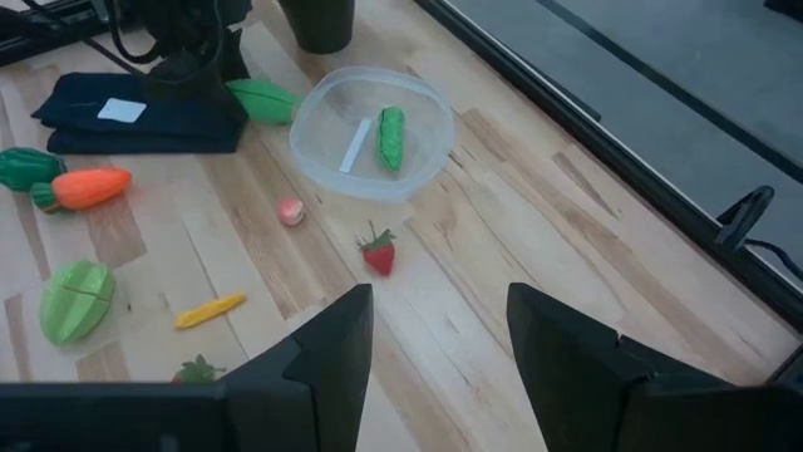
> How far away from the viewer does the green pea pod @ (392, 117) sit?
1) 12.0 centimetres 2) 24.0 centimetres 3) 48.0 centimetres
3
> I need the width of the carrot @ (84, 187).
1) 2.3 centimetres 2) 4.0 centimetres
2
